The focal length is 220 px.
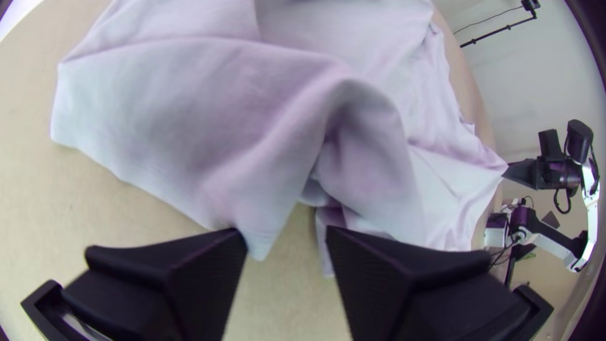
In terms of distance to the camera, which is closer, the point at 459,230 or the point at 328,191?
the point at 328,191

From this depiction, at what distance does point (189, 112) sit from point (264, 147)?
4.5 cm

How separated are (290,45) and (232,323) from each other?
0.210 metres

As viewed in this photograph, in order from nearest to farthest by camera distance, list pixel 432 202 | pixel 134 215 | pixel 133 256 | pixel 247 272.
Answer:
1. pixel 133 256
2. pixel 134 215
3. pixel 247 272
4. pixel 432 202

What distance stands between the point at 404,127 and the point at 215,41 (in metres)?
0.188

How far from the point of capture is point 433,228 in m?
0.205

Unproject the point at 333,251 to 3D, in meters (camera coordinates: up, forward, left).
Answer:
(-0.037, 0.097, -0.021)

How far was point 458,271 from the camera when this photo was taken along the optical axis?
35 mm

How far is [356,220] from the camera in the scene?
0.126 meters

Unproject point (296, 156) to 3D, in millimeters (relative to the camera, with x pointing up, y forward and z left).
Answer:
(8, 111, -4)

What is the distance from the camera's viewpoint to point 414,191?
128mm

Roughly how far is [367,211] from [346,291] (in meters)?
0.057

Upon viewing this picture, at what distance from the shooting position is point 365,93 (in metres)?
0.116

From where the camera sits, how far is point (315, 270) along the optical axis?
0.147 m

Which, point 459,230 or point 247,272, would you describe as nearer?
point 247,272

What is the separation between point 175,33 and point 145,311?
14.6 cm

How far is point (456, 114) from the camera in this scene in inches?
9.40

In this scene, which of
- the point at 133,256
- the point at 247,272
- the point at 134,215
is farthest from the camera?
the point at 247,272

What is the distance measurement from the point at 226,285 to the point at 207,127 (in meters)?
0.078

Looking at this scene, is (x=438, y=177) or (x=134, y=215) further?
(x=438, y=177)

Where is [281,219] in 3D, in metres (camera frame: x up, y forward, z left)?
(-0.024, 0.112, 0.004)

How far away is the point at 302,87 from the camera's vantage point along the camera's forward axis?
113 millimetres

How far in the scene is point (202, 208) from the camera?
10.9 centimetres
